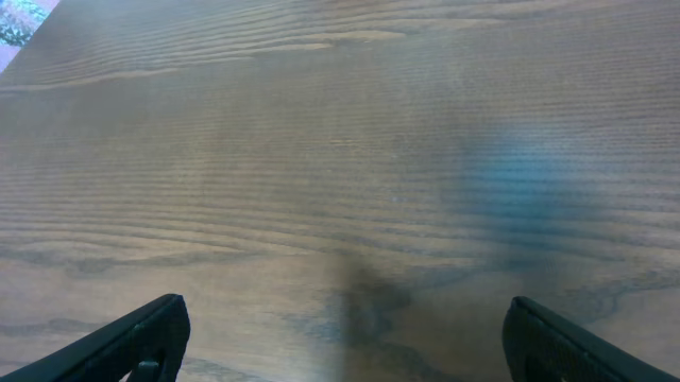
> What's the depth to the spot at pixel [213, 238]?
1) 16.6 in
2) 30.5 in
3) 9.1 in
3)
> How far off is the spot at pixel [213, 238] from the spot at pixel [315, 316]?
1) 1.2 in
2) 2.1 in
3) 6.1 in
4) 3.6 in
4)
> Is the spot at pixel [12, 275] nearer to the camera than the spot at pixel [315, 316], or the other way round?
1) the spot at pixel [12, 275]
2) the spot at pixel [315, 316]
2)
> What's the depth to the spot at pixel [20, 97]?
1) 7.4 in
2) 1.6 in
3) 3.5 in
4) 15.7 in
4)
